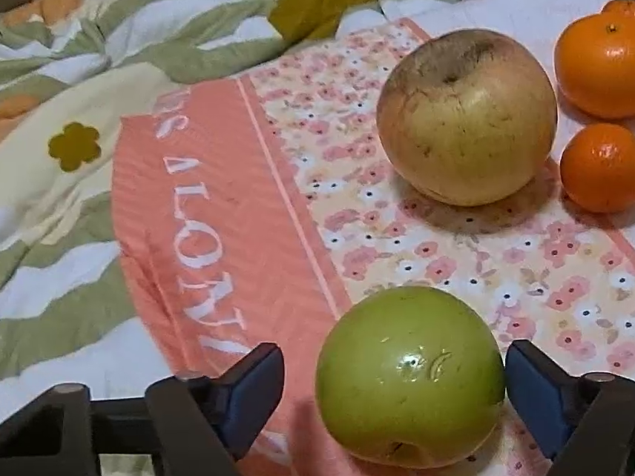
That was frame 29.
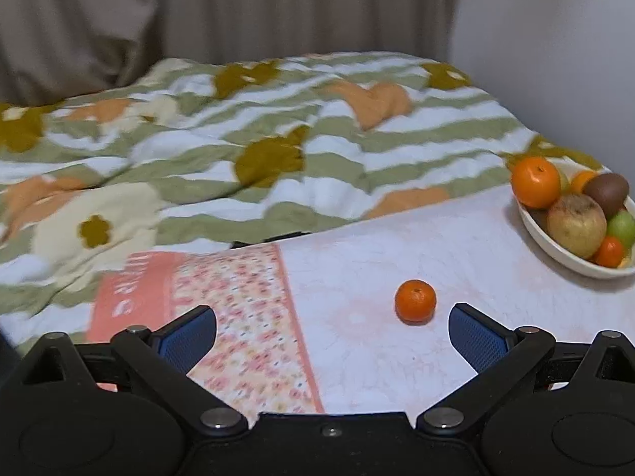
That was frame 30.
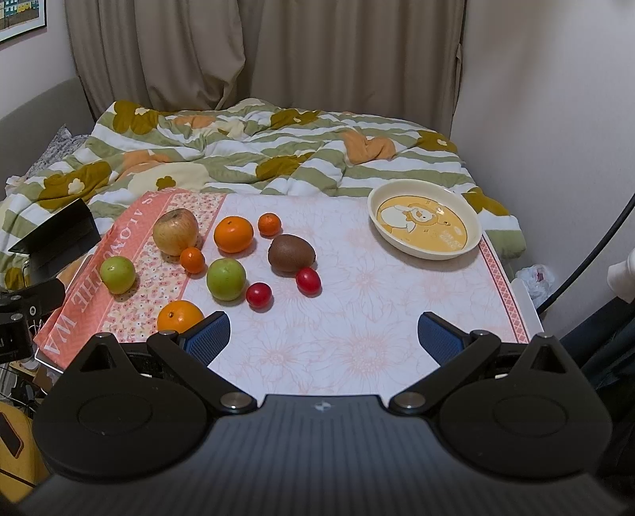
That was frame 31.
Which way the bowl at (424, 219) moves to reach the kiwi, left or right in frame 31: left.
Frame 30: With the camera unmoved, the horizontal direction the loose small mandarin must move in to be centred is left.
